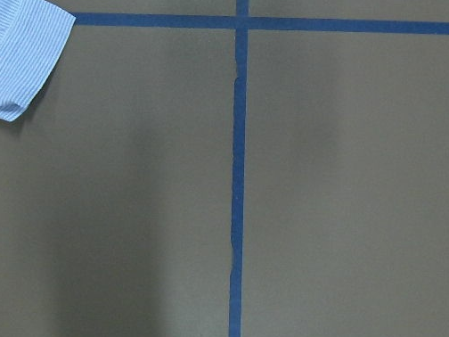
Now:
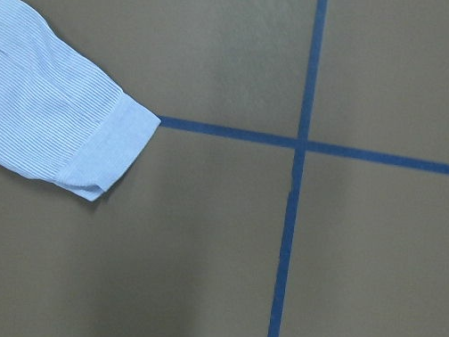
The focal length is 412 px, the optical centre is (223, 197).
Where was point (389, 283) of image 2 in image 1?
[355, 163]
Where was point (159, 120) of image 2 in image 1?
[73, 18]
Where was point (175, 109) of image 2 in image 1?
[90, 1]
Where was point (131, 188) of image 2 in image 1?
[56, 101]
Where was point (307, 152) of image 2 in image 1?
[250, 31]
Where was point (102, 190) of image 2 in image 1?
[21, 107]
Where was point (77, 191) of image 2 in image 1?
out of view
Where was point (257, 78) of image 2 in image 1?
out of view
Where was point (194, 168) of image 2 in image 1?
[123, 67]
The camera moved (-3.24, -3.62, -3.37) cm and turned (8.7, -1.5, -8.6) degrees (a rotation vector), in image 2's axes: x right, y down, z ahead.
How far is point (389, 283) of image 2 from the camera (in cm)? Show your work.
Same point in image 1: (355, 163)
Lens distortion: small
With the camera's turn undone = (355, 163) rotated by (-8.7, 1.5, 8.6) degrees = (366, 247)
Disparity in y = 247 - 283 = -36 px
Pixels from centre = 247 - 197 = 50 px
Depth = (focal length × move down - pixels from centre × move ahead) / disparity = (412 × (-3.62) - 50 × (-3.37)) / (-36) = (-1491.44 - (-168.5)) / (-36) = -1322.94 / (-36) = 36.7 cm
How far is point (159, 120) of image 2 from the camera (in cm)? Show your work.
Same point in image 1: (73, 18)
Lens distortion: small
With the camera's turn undone = (73, 18) rotated by (-8.7, 1.5, 8.6) degrees = (115, 71)
Disparity in y = 71 - 120 = -49 px
Pixels from centre = 71 - 197 = -126 px
Depth = (focal length × move down - pixels from centre × move ahead) / disparity = (412 × (-3.62) - (-126) × (-3.37)) / (-49) = (-1491.44 - 424.62) / (-49) = -1916.06 / (-49) = 39.1 cm
